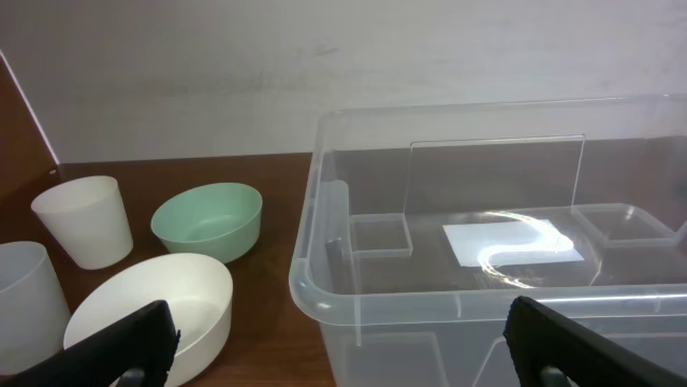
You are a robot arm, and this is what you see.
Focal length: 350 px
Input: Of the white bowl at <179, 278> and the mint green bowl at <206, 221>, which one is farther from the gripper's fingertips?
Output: The mint green bowl
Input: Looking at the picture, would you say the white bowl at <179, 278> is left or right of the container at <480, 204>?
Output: Left
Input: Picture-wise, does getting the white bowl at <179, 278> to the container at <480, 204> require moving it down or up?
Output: Up
